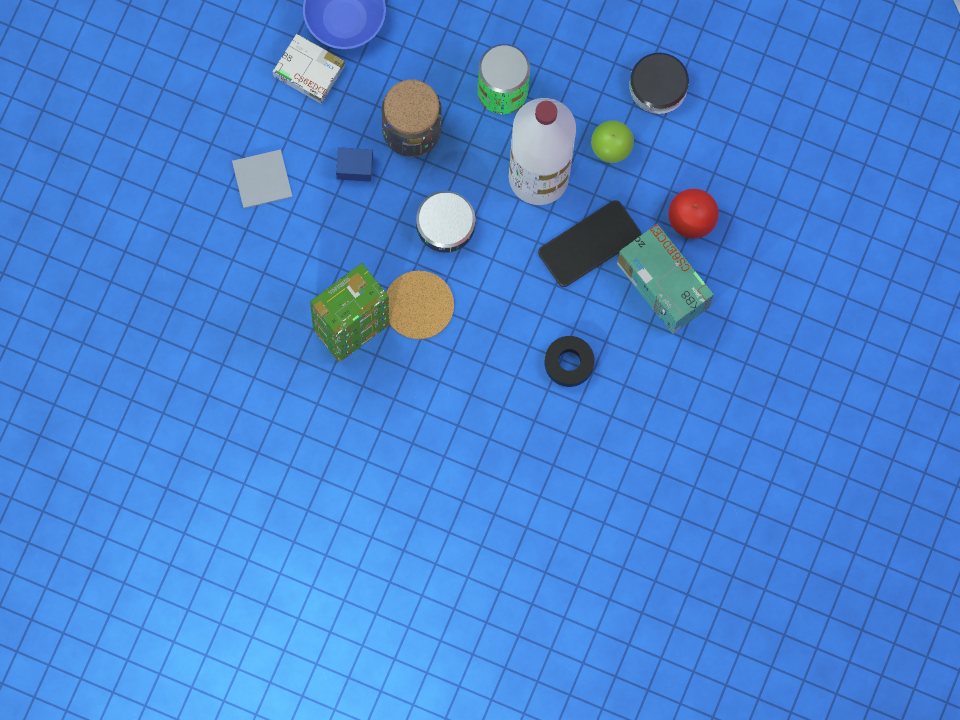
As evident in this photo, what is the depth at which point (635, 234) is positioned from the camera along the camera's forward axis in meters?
5.32

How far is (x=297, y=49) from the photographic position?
5.36 meters

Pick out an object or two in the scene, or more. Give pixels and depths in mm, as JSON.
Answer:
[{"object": "jar", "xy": [411, 118], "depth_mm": 5243}, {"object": "phone", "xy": [589, 243], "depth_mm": 5316}]

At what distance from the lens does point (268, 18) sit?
539.7 centimetres

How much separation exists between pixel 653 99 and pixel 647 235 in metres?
0.22

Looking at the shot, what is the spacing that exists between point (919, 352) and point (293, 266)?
0.91 m

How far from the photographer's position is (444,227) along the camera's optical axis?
529.1 centimetres

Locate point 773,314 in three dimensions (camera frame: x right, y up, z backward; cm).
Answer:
(42.2, 6.5, -530.5)

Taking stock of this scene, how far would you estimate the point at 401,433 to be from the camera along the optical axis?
5.25 metres

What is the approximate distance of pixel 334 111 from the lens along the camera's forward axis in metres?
5.37

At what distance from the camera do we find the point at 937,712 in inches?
203.64

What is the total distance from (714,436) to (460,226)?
18.57 inches

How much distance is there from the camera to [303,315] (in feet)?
17.36

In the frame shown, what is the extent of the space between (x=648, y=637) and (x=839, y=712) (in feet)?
0.94

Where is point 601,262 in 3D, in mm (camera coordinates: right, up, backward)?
(175, 140, -5311)
